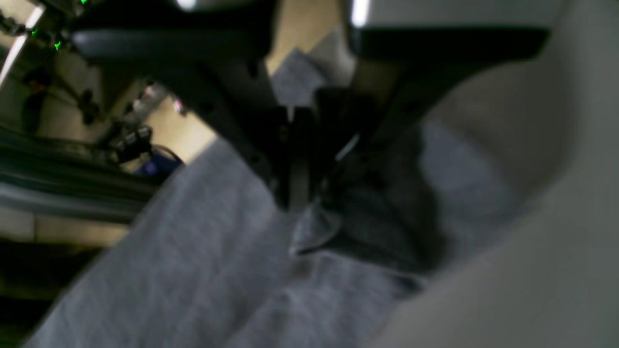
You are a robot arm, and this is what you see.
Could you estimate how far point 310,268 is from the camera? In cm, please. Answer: 16.5 centimetres
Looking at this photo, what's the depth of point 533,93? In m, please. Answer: 0.141 metres
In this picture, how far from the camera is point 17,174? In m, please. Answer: 0.254 metres
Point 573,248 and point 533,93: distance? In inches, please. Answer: 3.2 inches
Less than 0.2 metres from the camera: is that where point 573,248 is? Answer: Yes
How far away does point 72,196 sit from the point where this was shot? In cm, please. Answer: 30.3 centimetres
